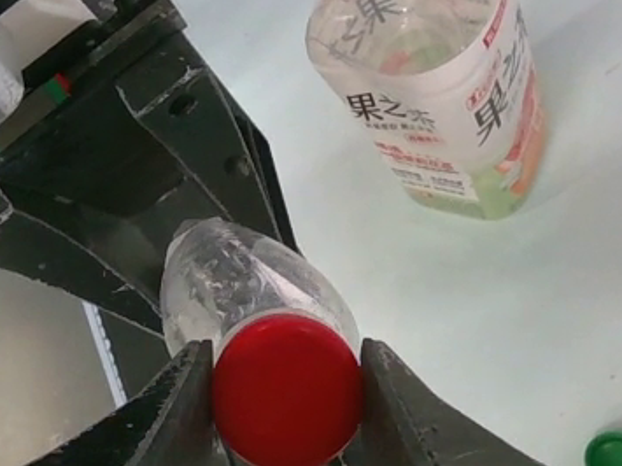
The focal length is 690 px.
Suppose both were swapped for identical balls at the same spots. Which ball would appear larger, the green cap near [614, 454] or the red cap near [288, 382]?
the red cap

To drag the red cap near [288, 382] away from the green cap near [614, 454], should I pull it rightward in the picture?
no

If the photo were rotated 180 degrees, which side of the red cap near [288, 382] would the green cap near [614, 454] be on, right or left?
left

